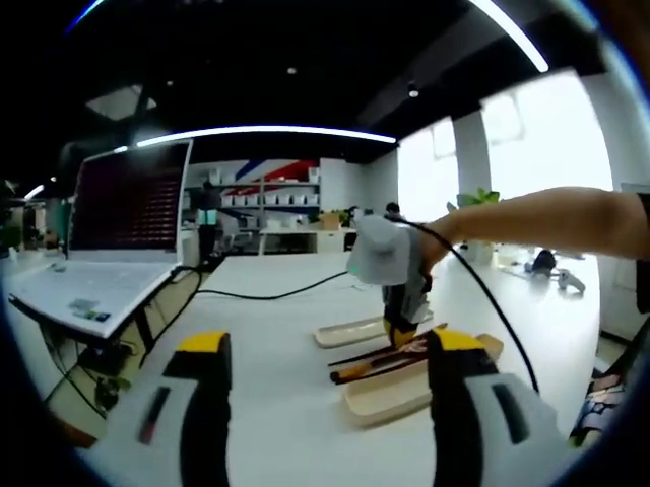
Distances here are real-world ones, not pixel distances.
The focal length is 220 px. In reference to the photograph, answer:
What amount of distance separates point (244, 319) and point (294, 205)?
187.26 inches

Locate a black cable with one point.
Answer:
(264,297)

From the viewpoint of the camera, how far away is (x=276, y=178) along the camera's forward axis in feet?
16.339

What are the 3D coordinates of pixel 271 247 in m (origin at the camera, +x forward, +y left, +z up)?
(3.986, 1.147, -0.123)

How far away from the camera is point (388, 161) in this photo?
15.258 ft

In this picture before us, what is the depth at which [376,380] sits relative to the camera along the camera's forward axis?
0.196 metres

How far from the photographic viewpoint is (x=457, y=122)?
247.9 cm

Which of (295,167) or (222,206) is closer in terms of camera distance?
(222,206)

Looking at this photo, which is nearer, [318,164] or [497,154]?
[497,154]

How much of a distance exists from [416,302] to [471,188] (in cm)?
302.2

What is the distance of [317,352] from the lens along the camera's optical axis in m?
0.284

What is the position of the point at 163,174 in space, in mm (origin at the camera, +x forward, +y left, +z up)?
(299, 324, 129)

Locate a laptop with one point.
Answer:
[107, 238]

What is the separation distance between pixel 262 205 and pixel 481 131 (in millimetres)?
4565

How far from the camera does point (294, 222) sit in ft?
10.259

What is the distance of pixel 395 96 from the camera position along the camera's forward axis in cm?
251.2

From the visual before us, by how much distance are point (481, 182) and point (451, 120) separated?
1173 millimetres

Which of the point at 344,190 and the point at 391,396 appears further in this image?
the point at 344,190

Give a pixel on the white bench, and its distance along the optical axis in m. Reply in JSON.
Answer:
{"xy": [273, 325], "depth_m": 0.363}

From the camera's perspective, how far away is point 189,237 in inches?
122.00
